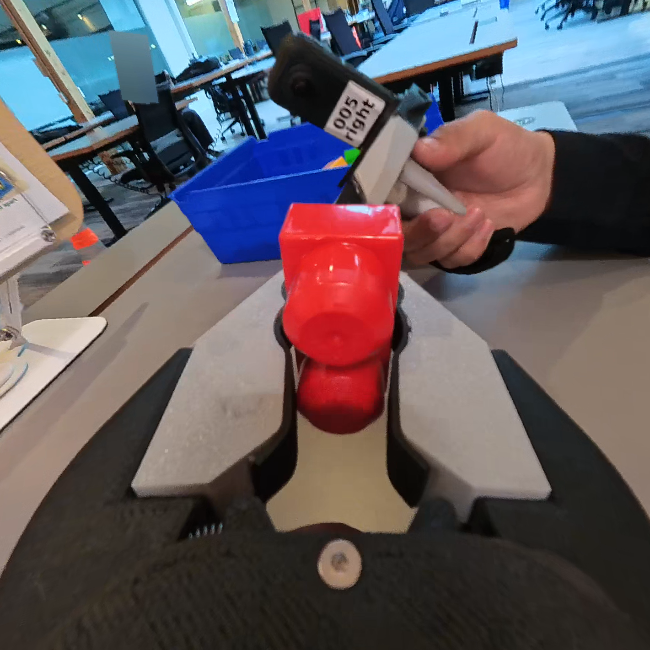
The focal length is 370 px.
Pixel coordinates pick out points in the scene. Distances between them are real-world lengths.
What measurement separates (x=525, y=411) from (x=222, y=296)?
1.277 feet

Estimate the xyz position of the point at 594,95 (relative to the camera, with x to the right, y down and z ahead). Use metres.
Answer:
(2.027, -1.730, 2.569)

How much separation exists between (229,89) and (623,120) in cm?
373.6

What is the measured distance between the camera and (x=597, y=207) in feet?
0.885

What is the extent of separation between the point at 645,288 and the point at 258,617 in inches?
12.79

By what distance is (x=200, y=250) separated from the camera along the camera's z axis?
0.551 m

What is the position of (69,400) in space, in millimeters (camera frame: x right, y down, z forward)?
(-239, 69, 365)

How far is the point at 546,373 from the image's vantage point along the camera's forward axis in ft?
0.758

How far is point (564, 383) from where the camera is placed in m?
0.223

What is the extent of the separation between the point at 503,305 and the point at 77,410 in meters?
0.383

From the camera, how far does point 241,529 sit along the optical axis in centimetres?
5.9

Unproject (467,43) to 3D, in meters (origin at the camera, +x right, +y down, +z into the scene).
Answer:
(0.619, -1.227, 1.503)

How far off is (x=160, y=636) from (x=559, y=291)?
31.6 cm

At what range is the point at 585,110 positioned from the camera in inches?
94.79

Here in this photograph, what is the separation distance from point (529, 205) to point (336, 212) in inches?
9.00

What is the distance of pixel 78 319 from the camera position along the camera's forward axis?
1.593 ft

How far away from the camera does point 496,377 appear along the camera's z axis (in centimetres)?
8.4

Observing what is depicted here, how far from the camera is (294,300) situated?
8.5 cm
